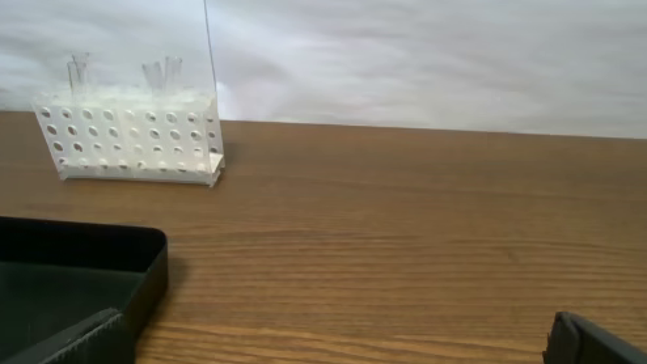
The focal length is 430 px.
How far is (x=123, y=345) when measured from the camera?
9.6 centimetres

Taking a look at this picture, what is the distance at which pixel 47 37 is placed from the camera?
24.00 inches

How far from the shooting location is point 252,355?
0.286m

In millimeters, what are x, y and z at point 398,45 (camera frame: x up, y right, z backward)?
(180, 100, -571)

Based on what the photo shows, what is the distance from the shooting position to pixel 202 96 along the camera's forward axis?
1.550ft

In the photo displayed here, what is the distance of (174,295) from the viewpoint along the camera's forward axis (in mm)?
336

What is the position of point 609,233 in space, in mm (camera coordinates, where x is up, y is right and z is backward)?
(-51, 282, -408)

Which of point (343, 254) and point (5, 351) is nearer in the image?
point (5, 351)

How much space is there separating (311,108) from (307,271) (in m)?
0.324

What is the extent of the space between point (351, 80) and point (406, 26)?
0.328ft

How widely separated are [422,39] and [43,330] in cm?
50.9

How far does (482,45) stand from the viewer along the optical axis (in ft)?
1.834

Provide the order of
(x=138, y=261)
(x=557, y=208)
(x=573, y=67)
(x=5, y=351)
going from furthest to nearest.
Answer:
1. (x=573, y=67)
2. (x=557, y=208)
3. (x=138, y=261)
4. (x=5, y=351)

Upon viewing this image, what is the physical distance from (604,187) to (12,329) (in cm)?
58.3

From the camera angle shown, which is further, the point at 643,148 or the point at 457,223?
the point at 643,148

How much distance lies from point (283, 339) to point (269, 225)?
0.455 feet

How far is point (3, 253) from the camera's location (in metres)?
0.364

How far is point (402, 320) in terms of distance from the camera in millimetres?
314

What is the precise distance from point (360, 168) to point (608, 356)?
446mm

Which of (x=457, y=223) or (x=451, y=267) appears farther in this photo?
(x=457, y=223)

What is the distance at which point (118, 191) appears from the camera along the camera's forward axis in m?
0.473

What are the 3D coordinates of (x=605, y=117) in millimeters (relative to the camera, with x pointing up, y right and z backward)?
(91, 398, -591)

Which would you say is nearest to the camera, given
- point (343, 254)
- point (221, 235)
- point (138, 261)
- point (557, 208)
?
point (138, 261)
